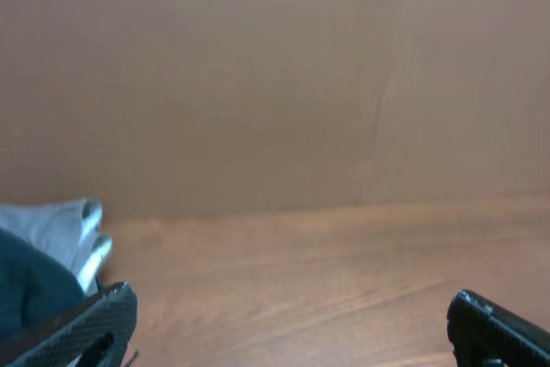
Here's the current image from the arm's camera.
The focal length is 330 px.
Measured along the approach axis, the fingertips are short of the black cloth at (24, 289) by 0.21 m.
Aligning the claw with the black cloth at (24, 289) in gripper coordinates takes 0.30 m to the left and 0.19 m down.
